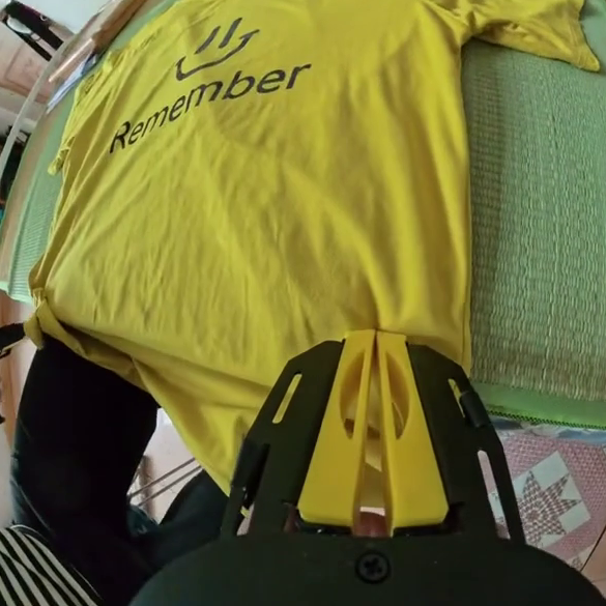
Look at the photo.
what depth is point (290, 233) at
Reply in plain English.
Point (290, 233) appears at a camera distance of 0.249 m.
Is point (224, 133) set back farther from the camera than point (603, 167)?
Yes
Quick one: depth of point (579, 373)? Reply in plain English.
The scene depth at point (579, 373) is 0.153 m.
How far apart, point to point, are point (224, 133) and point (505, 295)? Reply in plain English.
distance from point (224, 133) to point (505, 295) is roughly 0.335 m
